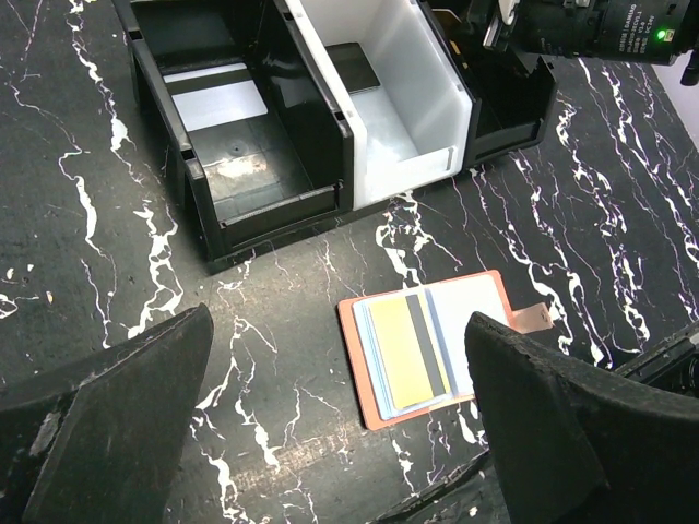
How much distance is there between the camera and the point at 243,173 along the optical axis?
13.94 inches

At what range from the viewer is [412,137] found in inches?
16.54

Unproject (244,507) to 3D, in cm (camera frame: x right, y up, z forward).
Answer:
(-6.7, -16.6, 29.0)

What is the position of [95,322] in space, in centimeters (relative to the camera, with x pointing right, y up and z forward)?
(-16.8, -3.9, 29.0)

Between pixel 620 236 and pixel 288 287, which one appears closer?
pixel 288 287

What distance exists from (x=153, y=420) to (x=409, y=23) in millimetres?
381

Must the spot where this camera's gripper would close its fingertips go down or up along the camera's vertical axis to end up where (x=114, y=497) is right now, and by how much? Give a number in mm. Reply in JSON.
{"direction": "down", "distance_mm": 29}

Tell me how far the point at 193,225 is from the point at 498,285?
0.266 meters

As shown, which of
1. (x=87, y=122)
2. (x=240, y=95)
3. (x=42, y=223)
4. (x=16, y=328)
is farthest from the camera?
(x=240, y=95)

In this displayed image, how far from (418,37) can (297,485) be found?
37.4 cm

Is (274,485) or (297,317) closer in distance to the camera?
(274,485)

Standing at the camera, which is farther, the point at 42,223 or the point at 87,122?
the point at 87,122

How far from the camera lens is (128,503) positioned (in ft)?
0.305

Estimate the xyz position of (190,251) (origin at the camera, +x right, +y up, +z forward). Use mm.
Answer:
(-115, 10, 324)

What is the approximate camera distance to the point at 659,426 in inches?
2.27

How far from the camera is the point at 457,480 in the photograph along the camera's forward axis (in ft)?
1.144

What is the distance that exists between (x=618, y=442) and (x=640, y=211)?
56.5cm

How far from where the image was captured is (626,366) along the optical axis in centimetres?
44.2

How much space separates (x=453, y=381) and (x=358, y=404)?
83 millimetres

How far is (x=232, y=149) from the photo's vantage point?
357 mm

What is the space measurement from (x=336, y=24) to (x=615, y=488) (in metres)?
0.419

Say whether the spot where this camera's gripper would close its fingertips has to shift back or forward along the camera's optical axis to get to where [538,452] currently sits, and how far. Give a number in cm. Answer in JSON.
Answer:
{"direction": "back", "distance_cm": 5.7}

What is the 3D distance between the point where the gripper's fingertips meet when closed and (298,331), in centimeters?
19.2

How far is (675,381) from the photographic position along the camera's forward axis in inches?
17.88

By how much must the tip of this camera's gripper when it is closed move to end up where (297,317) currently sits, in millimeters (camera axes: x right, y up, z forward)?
(-33, -22, 190)

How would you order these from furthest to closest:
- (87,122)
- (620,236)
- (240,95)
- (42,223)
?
(620,236), (240,95), (87,122), (42,223)

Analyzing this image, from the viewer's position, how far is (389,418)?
331 mm
